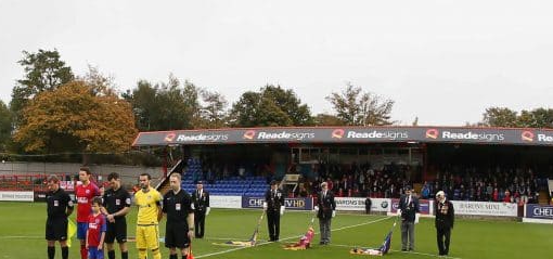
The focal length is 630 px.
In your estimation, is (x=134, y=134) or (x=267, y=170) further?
(x=134, y=134)

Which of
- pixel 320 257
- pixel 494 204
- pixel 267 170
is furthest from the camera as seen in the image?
pixel 267 170

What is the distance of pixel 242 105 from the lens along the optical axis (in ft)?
226

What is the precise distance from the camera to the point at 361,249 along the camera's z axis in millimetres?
16558

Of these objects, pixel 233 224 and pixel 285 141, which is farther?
pixel 285 141

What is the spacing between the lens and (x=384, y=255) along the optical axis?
16.0 m

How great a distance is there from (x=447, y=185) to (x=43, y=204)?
26.3 m

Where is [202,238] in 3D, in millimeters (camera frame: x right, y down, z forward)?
(-2294, 3371, 18939)

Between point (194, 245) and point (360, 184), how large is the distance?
25.1 meters

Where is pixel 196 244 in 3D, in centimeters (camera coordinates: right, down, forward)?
(-226, 324, 1735)

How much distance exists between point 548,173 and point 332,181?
13.3 m

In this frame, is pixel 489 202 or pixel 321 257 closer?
pixel 321 257

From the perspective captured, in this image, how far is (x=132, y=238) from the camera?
18.0m

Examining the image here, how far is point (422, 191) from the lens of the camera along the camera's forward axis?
1494 inches

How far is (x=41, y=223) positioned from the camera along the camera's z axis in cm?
2473

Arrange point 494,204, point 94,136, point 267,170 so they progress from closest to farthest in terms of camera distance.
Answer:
point 494,204, point 267,170, point 94,136

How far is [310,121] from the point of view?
6652 cm

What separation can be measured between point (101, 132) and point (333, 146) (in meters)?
23.6

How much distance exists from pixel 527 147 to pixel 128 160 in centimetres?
3938

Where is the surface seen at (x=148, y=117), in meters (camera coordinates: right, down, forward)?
(-15.00, -1.34, 72.22)

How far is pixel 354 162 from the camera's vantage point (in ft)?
142

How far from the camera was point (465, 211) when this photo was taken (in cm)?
3561

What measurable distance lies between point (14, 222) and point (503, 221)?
23816 millimetres
